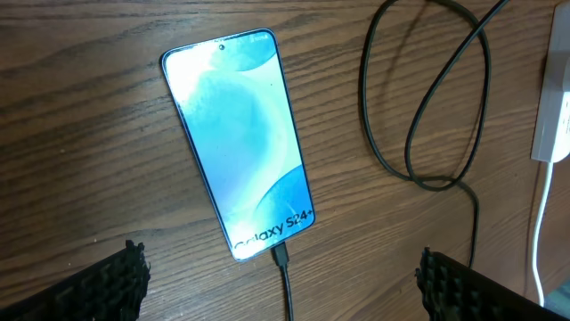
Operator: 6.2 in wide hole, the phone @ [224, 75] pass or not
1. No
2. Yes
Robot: 2
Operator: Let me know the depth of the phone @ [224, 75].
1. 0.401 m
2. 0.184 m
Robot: 2
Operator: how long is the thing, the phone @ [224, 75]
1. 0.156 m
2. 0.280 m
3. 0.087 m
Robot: 1
